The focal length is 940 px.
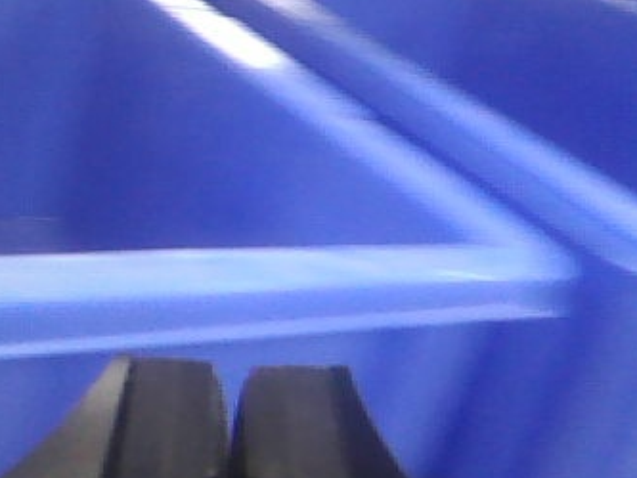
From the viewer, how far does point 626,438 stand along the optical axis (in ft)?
1.206

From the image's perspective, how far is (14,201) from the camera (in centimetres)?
49.9

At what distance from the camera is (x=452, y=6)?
854 millimetres

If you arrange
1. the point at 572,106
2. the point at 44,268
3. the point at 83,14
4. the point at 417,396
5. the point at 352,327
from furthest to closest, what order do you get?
the point at 572,106 → the point at 83,14 → the point at 417,396 → the point at 352,327 → the point at 44,268

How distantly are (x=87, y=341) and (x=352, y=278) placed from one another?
83 mm

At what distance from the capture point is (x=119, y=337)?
0.217 m

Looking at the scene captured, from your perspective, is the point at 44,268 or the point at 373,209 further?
the point at 373,209

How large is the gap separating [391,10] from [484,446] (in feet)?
1.616

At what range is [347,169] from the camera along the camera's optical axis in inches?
14.33

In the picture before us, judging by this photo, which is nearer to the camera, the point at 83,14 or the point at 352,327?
the point at 352,327

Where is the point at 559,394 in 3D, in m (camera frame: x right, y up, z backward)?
(0.088, -0.057, -0.364)

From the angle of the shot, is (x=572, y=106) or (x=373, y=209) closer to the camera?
(x=373, y=209)

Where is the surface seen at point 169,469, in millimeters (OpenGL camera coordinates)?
(-15, -23, -92)

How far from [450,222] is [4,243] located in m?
0.255

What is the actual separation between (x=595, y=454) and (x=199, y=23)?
0.278 m

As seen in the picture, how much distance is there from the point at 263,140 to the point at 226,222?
6.3 cm

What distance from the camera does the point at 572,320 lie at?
1.139 ft

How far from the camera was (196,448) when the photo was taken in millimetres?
96

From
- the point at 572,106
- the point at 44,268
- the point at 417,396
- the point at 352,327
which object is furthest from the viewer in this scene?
the point at 572,106

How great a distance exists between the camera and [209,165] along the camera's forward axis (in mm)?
467

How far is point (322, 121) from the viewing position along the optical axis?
0.379 meters

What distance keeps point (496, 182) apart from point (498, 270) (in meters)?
0.066

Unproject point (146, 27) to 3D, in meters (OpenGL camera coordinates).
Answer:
(-0.093, 0.115, -0.504)
